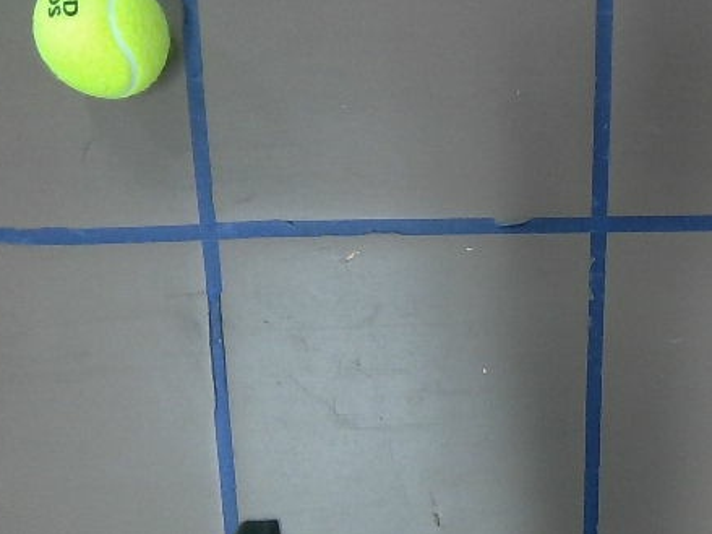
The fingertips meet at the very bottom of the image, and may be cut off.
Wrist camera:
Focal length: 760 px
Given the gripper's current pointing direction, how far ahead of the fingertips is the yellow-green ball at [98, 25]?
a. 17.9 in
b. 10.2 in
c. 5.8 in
b

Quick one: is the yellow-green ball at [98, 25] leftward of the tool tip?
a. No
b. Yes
b

